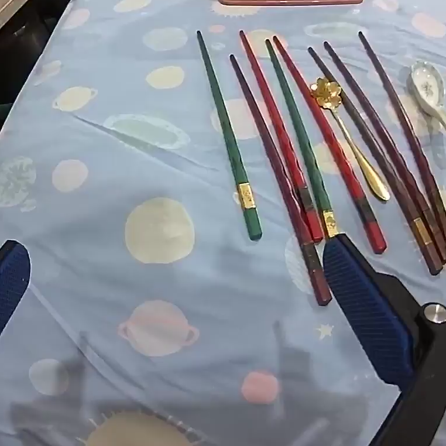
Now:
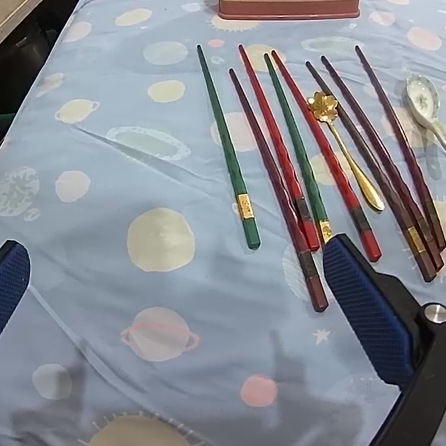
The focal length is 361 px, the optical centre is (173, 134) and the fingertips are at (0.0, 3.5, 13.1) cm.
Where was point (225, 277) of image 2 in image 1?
[226, 269]
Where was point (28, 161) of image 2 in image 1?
[25, 151]
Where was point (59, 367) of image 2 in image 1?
[57, 363]
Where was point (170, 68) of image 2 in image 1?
[170, 54]
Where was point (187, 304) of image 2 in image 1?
[186, 296]
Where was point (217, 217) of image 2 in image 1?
[217, 207]
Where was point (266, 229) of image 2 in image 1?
[268, 219]
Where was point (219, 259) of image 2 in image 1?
[220, 251]
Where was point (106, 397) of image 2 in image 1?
[104, 394]
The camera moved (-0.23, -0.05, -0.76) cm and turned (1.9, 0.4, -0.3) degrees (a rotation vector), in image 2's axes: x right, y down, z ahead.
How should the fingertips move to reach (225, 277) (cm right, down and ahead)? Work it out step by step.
Match in image 1: (226, 269)
Lens distortion: too large to triangulate
Depth ≈ 20.8 cm
Right of the camera ≈ 3.2 cm
Down from the camera ≈ 8.8 cm
Offset = (right, down, depth) - fingertips = (3.2, 8.8, 20.8) - (0.0, 3.5, 13.1) = (3.2, 5.3, 7.7) cm
Would closing now pinch that exact spot? no
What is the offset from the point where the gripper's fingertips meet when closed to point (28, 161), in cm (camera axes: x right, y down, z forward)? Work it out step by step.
Match in image 1: (25, 151)
Lens distortion: too large to triangulate
Depth ≈ 30.5 cm
Right of the camera ≈ -13.0 cm
Down from the camera ≈ 2.4 cm
Offset = (right, down, depth) - fingertips = (-13.0, 2.4, 30.5) - (0.0, 3.5, 13.1) = (-13.0, -1.1, 17.4) cm
Would closing now pinch that exact spot? no
